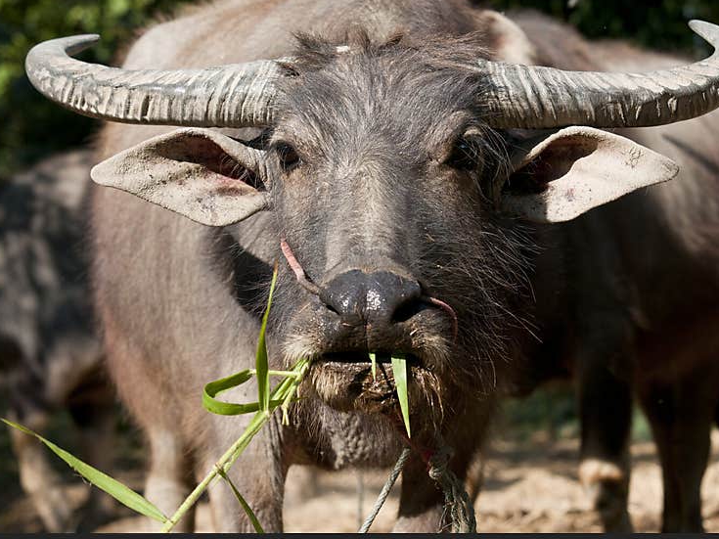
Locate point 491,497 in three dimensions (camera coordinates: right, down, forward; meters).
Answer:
(0.88, 1.52, 7.84)

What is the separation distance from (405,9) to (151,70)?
88 centimetres

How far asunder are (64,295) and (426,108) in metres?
5.78

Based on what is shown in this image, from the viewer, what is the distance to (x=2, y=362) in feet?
28.9

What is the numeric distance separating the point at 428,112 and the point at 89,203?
2861 millimetres

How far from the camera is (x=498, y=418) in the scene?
432 cm

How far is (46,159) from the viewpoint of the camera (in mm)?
9422

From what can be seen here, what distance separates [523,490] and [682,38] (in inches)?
158

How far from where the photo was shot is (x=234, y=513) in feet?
13.2

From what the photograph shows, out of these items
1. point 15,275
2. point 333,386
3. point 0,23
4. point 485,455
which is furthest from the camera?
point 0,23

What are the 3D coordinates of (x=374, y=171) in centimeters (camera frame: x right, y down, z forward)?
(4, -27, 330)

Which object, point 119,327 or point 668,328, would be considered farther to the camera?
point 668,328

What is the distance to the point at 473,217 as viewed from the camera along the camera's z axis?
11.6 ft

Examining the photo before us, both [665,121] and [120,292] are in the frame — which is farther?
[120,292]

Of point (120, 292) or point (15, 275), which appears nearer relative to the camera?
point (120, 292)

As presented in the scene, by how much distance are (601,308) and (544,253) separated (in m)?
1.08

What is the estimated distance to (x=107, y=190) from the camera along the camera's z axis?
16.9 feet

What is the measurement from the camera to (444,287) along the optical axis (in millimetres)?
3309

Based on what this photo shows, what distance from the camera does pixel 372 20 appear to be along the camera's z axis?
3868 millimetres

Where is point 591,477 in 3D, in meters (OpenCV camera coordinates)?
(1.07, 0.96, 5.41)

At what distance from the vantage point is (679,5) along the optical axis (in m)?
9.76

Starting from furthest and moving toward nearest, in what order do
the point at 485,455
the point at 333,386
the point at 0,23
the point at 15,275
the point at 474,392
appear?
the point at 0,23
the point at 15,275
the point at 485,455
the point at 474,392
the point at 333,386

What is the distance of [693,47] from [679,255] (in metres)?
4.07
